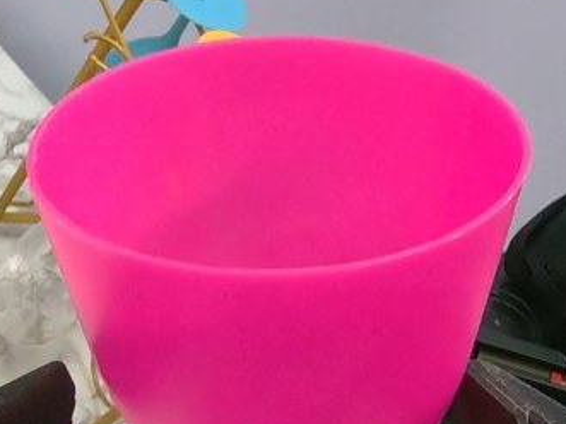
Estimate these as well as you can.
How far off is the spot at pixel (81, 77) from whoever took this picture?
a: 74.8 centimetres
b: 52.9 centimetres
b
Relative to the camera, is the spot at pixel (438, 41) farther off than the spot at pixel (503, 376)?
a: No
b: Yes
b
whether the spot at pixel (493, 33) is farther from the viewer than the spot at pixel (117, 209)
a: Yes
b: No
a
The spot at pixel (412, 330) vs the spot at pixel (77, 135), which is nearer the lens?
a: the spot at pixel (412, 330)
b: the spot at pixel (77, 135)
a
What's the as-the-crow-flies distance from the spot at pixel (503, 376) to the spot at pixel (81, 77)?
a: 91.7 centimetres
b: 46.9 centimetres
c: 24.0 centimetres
b
